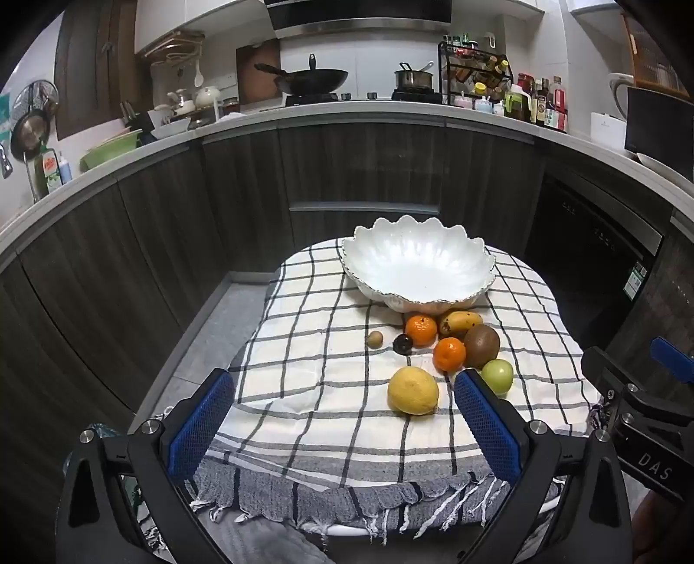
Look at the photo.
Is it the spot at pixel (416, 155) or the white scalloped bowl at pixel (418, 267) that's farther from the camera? the spot at pixel (416, 155)
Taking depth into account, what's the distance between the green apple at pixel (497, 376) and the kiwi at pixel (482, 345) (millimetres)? 51 mm
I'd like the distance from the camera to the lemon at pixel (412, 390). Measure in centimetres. 27.6 cm
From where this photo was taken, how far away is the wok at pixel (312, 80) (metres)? 0.829 m
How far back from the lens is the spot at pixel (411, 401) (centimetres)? 27.3 cm
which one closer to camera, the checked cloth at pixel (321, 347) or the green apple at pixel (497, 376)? the green apple
